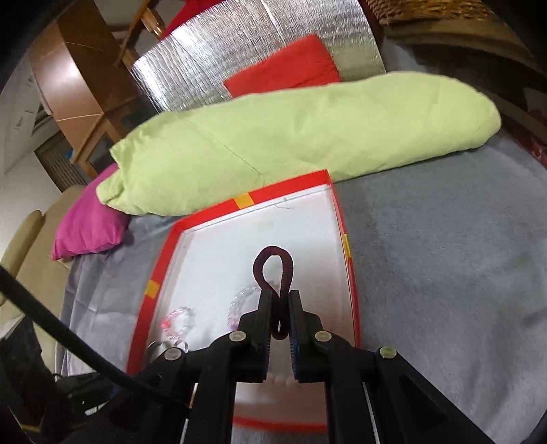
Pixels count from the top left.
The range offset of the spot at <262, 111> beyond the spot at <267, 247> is 11.0 centimetres.
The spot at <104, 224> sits 43.5 centimetres from the camera.
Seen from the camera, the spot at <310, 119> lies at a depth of 24.5 centimetres.
